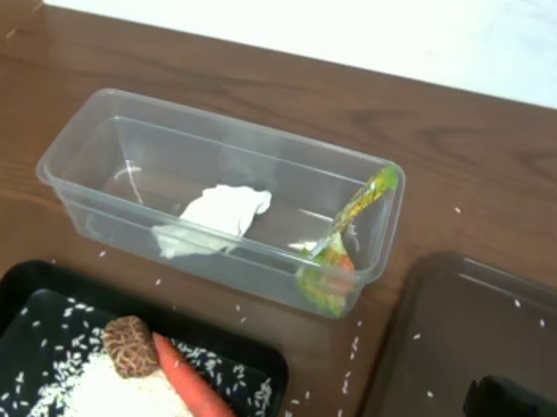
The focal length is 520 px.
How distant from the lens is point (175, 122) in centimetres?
52.5

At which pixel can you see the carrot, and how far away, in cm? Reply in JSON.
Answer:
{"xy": [202, 403], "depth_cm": 40.4}

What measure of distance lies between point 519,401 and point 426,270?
452 millimetres

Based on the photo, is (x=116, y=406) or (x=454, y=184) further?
(x=454, y=184)

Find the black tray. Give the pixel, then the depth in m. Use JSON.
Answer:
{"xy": [16, 317], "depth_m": 0.454}

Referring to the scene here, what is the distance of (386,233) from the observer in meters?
0.436

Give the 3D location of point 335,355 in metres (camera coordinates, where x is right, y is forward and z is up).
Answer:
(0.050, 0.465, -0.132)

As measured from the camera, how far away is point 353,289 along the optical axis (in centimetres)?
43.7

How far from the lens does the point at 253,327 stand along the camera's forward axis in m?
0.476

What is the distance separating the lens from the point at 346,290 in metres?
0.441

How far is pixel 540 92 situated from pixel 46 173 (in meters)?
0.592

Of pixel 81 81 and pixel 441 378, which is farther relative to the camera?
pixel 81 81

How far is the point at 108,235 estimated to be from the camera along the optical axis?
49.8cm

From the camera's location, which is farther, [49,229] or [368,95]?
[368,95]

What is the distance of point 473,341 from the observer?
0.483 m

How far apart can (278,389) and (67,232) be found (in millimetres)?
271

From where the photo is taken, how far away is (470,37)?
650 mm

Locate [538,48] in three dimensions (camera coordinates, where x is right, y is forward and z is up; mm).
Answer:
(302, 639, 187)

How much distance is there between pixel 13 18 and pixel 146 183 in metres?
0.384
